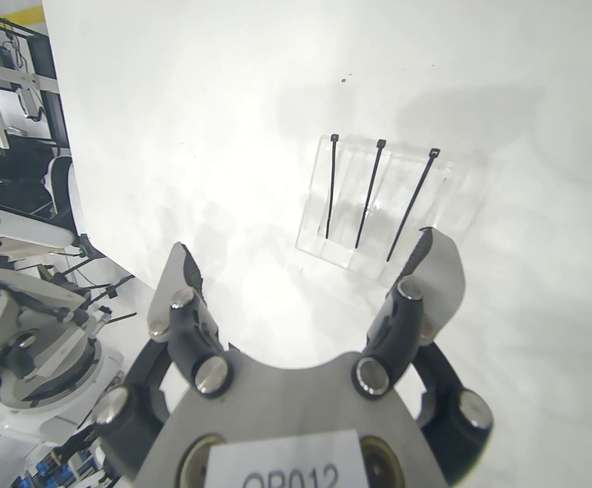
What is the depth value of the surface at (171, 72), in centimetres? 24.4
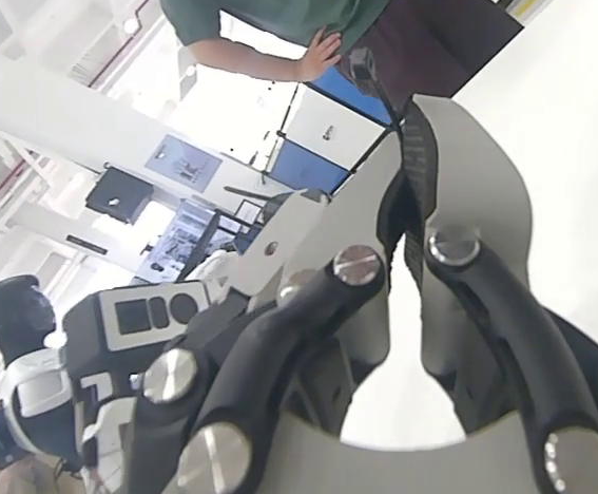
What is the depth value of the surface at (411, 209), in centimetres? 10.9
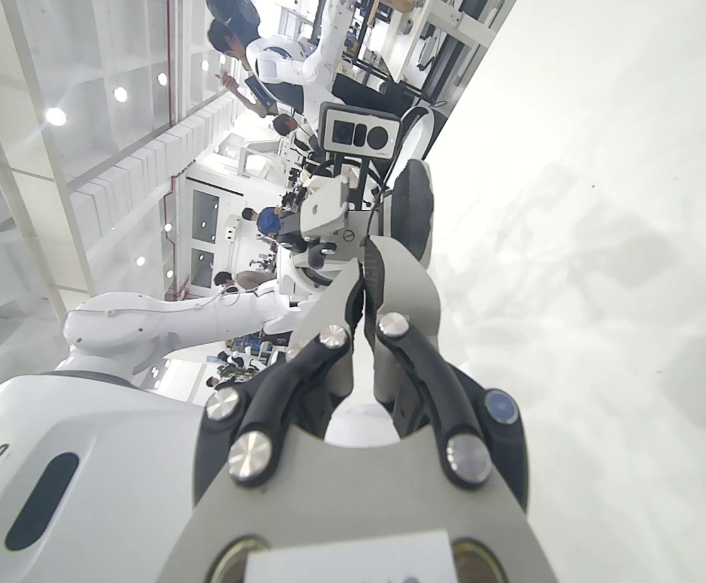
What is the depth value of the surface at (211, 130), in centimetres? 461.6
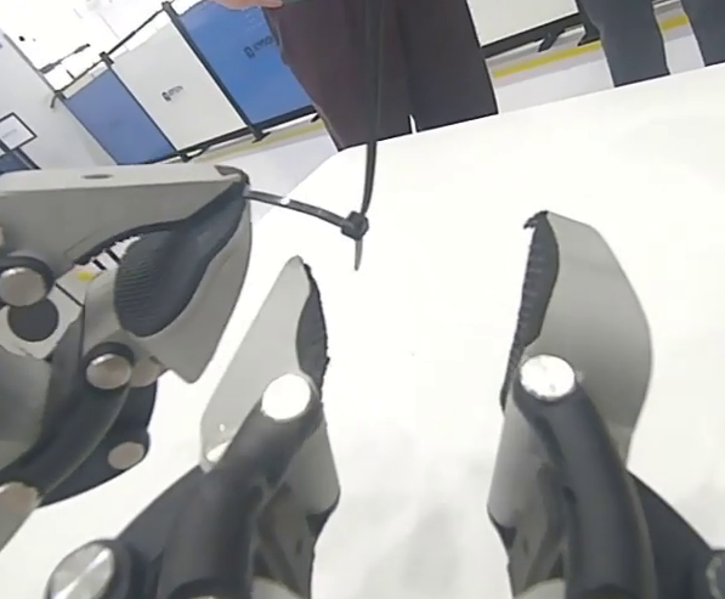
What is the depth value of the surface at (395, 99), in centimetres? 97.9
